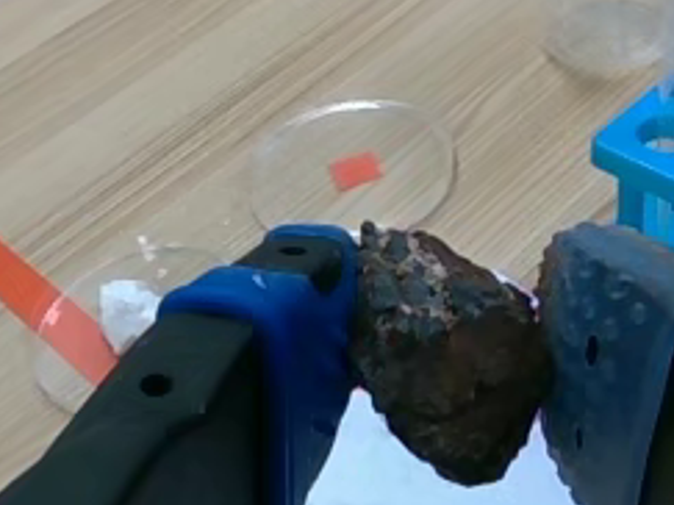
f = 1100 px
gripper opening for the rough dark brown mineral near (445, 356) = 1 inch
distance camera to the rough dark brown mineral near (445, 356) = 5 inches
